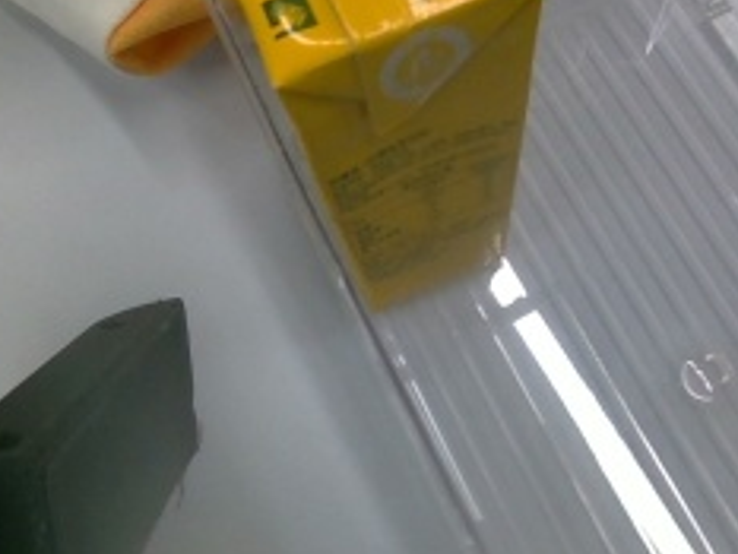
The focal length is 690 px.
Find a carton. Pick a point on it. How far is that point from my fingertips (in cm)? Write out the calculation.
Where the fingertips would meet: at (474, 327), depth ≈ 11.2 cm
Carton: at (407, 99), depth ≈ 10.6 cm
Ahead = object depth − fingertip depth = 10.6 − 11.2 = -0.6 cm
Right of the fingertips ≈ -1.1 cm
Down from the fingertips ≈ -3.5 cm
Total distance = √(ahead² + right² + down²) = √((-0.6)² + (-1.1)² + (-3.5)²) = 3.7 cm
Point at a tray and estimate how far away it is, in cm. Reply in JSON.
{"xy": [701, 384], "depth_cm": 19.0}
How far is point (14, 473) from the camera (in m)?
0.060
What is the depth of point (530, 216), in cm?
20.5
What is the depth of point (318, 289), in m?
0.205
